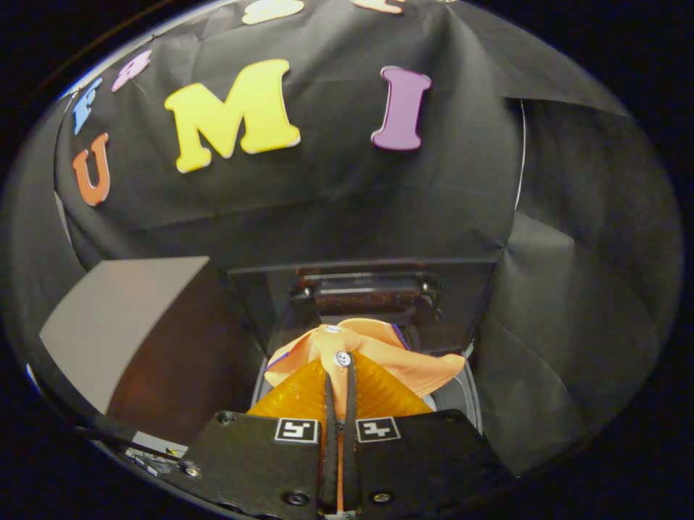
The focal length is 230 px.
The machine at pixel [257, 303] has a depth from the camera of 29.5 centimetres.
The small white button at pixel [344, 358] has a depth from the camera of 12.7 centimetres.
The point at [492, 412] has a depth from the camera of 55.1 centimetres.
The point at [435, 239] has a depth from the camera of 71.3 centimetres.
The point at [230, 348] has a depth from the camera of 34.3 centimetres.
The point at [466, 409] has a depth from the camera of 25.6 centimetres.
